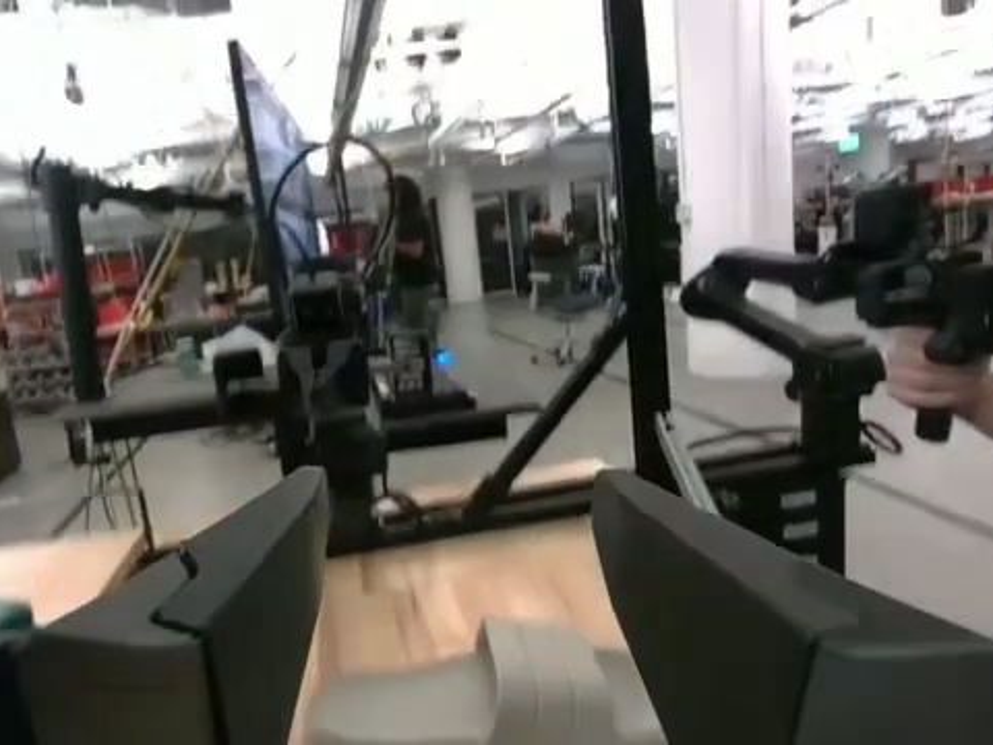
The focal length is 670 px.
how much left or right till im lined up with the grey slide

The arm's lateral step to align the jaws with the grey slide is 7.1 centimetres right.

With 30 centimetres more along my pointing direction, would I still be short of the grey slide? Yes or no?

no

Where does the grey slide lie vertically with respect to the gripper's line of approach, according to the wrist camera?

In the wrist view, the vertical jog that puts the tool tip in line with the grey slide is 26.6 centimetres down.

